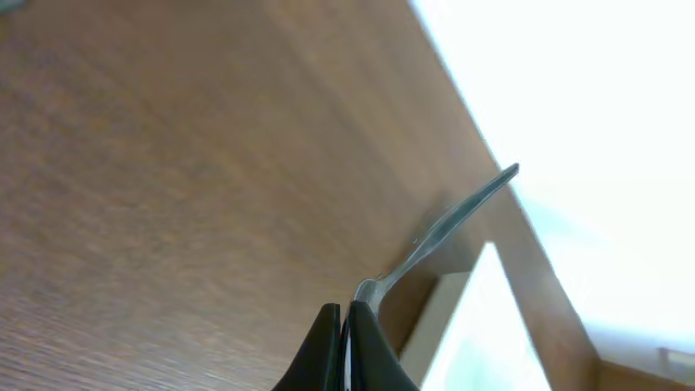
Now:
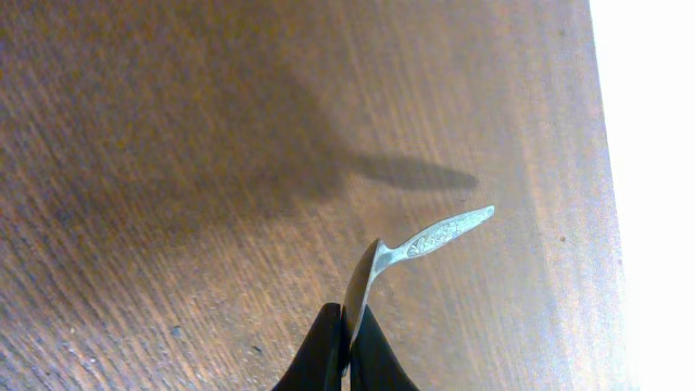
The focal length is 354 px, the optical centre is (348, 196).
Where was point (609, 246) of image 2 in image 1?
[419, 37]
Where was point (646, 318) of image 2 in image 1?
[487, 102]
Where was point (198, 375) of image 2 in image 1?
out of view
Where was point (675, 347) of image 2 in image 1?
[514, 118]
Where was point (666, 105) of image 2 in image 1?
out of view
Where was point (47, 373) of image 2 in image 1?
out of view
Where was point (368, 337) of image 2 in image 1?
on the gripper
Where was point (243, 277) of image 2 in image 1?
out of view
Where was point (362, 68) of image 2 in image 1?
out of view
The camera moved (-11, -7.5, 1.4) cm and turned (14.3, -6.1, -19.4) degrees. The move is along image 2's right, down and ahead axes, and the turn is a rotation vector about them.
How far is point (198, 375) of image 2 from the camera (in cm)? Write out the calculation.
Same point in image 1: out of view, so can't triangulate
Depth ≈ 10.6 cm
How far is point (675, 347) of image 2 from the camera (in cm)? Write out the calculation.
Same point in image 1: (514, 118)
Lens distortion: small
With the camera's turn undone = (514, 118) rotated by (-14.3, 6.1, 19.4) degrees = (564, 273)
Disparity in x = 564 − 675 = -111 px
Pixels from centre = 564 − 348 = 216 px
Depth = (focal length × move right − pixels from centre × move ahead) / disparity = (354 × (-11) − 216 × 1.4) / (-111) = (-3894 − 302.4) / (-111) = -4196.4 / (-111) = 37.8 cm
